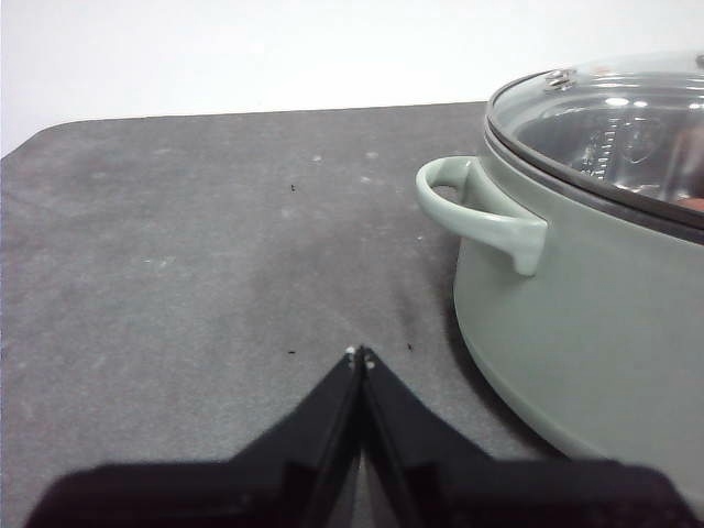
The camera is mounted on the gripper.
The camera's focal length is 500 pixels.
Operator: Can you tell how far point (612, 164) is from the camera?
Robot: about 33.0 cm
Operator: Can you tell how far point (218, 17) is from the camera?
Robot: about 64.9 cm
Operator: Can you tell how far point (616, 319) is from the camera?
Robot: about 17.7 cm
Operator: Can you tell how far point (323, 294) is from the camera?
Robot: about 35.2 cm
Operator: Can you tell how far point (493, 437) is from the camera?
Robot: about 25.2 cm
